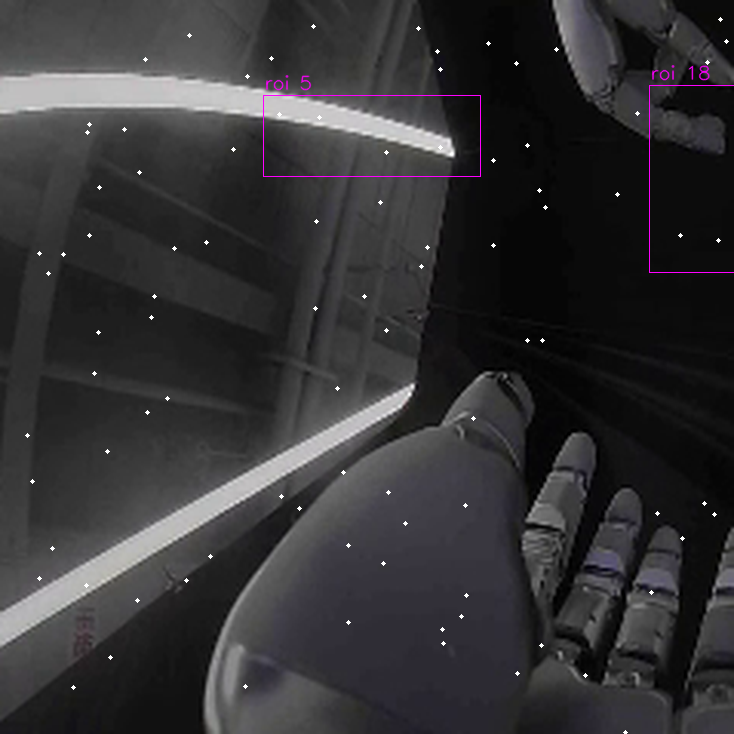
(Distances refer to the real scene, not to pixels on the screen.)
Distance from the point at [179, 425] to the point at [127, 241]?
About 0.81 meters.

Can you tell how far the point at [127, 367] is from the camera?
About 1.96 meters.

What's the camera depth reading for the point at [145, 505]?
About 2.11 meters.

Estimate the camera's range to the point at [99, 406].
About 1.89 meters.

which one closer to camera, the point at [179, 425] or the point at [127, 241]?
The point at [127, 241].

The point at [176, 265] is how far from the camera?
About 2.09 meters.

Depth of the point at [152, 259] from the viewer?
About 1.98 meters.

